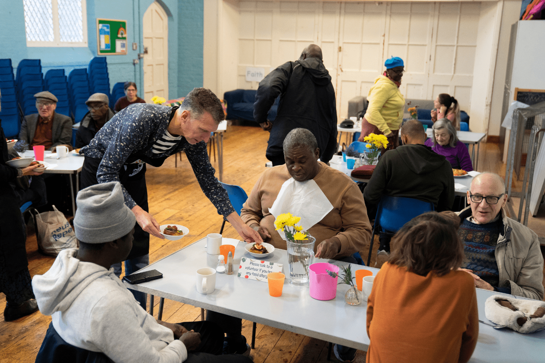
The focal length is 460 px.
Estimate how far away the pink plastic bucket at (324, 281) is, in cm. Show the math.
Endpoints: (324, 262), (324, 300)
Actual span ≈ 15.0 cm
Apparent span = 300 - 262 = 38 px
Depth = focal length × actual span / apparent span = 460 × 15.0 / 38 = 181.6 cm
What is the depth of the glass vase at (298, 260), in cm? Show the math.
Endpoints: (300, 240), (303, 285)
Actual span ≈ 19.3 cm
Apparent span = √((303 - 300)² + (285 - 240)²) = 45 px
Depth = focal length × actual span / apparent span = 460 × 19.3 / 45 = 197.3 cm
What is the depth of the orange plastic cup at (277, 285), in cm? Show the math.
Endpoints: (276, 272), (276, 296)
Actual span ≈ 9.9 cm
Apparent span = 296 - 272 = 24 px
Depth = focal length × actual span / apparent span = 460 × 9.9 / 24 = 189.8 cm
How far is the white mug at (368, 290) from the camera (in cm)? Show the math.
Endpoints: (371, 275), (365, 301)
Actual span ≈ 10.4 cm
Apparent span = √((371 - 365)² + (301 - 275)²) = 27 px
Depth = focal length × actual span / apparent span = 460 × 10.4 / 27 = 177.2 cm
